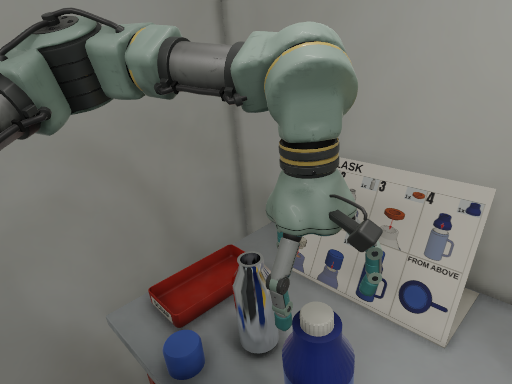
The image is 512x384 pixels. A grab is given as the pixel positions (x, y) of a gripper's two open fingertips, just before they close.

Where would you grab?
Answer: [[160, 365], [208, 347]]

